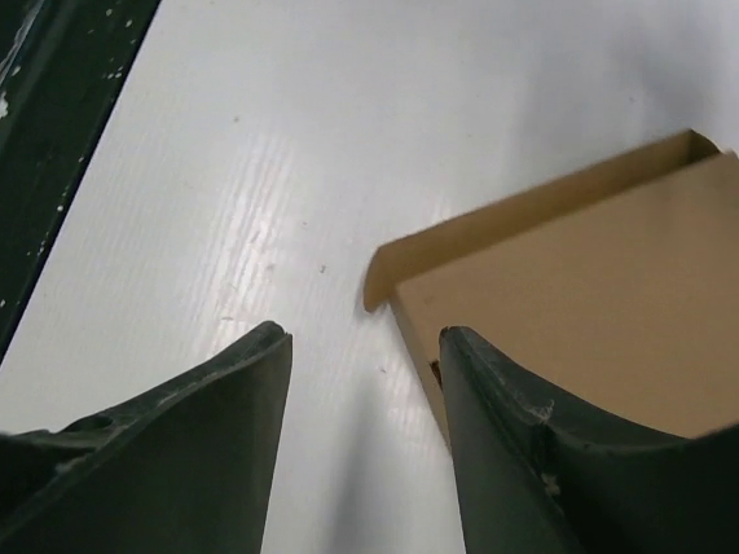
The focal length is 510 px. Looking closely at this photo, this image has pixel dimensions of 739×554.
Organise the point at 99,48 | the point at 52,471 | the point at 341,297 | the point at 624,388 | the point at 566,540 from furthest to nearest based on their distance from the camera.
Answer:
the point at 99,48
the point at 341,297
the point at 624,388
the point at 566,540
the point at 52,471

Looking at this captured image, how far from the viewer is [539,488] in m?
0.067

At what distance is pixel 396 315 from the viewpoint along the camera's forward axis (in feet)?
0.859

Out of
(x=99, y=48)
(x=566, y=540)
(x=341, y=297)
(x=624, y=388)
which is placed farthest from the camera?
(x=99, y=48)

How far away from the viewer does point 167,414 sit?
0.079 m

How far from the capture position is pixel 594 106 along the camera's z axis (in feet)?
1.013

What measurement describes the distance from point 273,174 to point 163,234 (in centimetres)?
6.9

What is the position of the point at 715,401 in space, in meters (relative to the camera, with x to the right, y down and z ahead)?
(0.162, 0.059, 0.235)

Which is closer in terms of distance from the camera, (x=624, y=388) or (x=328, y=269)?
(x=624, y=388)

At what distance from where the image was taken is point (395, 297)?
0.251 meters

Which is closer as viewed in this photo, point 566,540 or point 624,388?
point 566,540

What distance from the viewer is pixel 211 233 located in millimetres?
278

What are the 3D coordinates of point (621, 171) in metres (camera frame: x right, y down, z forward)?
(0.143, -0.060, 0.285)

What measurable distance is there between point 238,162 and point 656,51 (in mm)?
273

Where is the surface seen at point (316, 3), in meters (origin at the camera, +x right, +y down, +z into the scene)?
(-0.034, -0.173, 0.319)

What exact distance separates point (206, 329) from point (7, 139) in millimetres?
162

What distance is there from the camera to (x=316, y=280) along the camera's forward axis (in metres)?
0.274

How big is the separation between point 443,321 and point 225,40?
218mm

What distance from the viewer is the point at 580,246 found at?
0.824 ft

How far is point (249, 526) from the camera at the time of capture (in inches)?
3.95

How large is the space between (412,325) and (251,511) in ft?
0.478

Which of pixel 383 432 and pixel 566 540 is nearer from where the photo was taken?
pixel 566 540

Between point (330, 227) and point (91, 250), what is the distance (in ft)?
0.425
